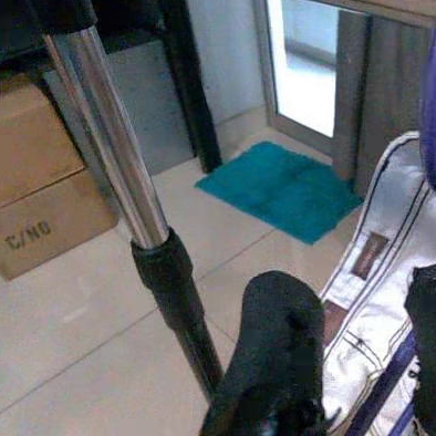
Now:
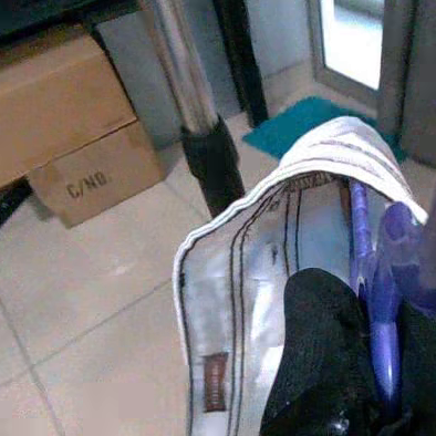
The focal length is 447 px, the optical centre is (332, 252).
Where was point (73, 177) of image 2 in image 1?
[13, 228]
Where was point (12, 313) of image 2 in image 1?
out of view
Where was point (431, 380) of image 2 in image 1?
on the gripper
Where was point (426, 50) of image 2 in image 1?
[376, 104]
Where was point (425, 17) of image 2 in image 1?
[374, 75]
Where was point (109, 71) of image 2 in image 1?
[54, 120]
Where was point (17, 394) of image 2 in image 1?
out of view
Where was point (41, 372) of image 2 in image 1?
out of view
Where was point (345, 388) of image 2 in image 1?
on the gripper
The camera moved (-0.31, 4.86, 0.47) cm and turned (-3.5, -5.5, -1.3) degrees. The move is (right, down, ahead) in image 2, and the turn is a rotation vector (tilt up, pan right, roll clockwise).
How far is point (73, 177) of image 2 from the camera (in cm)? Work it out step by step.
Match in image 1: (13, 228)
Lens distortion: small
With the camera's turn undone = (13, 228) rotated by (3.5, 5.5, 1.3) degrees = (73, 196)
Parallax in y = 196 - 177 = 19 px
Pixels from centre = 196 - 252 = -56 px
Depth = (focal length * move down - pixels from centre * move ahead) / parallax = (447 * 4.86 - (-56) * 0.47) / 19 = (2172.42 - (-26.32)) / 19 = 2198.74 / 19 = 115.7 cm
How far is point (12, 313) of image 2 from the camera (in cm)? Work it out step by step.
Match in image 1: out of view, so can't triangulate
Depth: about 106.9 cm
